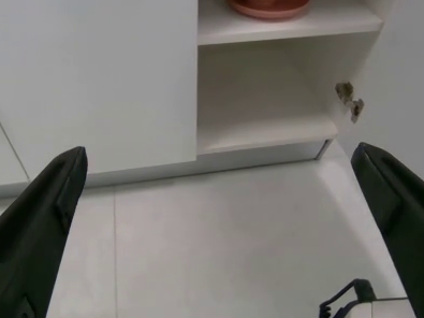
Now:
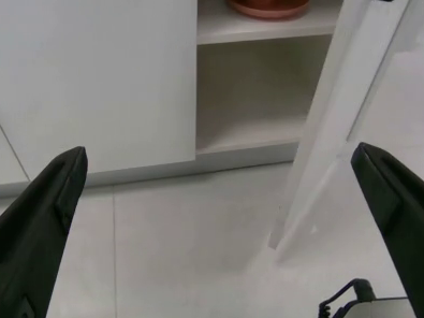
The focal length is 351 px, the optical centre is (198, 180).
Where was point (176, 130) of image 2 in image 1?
[177, 131]
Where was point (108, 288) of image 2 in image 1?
[109, 289]
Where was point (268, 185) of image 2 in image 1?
[270, 186]
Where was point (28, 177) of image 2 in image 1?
[28, 178]
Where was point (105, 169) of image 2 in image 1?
[106, 169]
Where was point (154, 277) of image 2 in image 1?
[154, 278]
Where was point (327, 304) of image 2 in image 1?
[328, 305]
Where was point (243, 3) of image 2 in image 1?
[243, 4]
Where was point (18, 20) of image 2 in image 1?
[19, 21]
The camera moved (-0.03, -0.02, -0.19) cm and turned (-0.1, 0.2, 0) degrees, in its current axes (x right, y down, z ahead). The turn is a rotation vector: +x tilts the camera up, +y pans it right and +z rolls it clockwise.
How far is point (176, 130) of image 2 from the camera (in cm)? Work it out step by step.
Same point in image 1: (177, 131)
Lens distortion: small
Corrected for the turn = (177, 131) rotated by (0.1, -0.2, 0) degrees = (176, 130)
Shift in x = 176 - 176 = 0 px, too small to triangulate
Estimated depth: about 76.1 cm
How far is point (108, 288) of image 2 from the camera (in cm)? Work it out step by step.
Same point in image 1: (109, 289)
Lens distortion: small
Corrected for the turn = (109, 289) rotated by (0.1, -0.2, 0) degrees = (108, 288)
Shift in x = 108 - 108 = 0 px, too small to triangulate
Estimated depth: about 74.7 cm
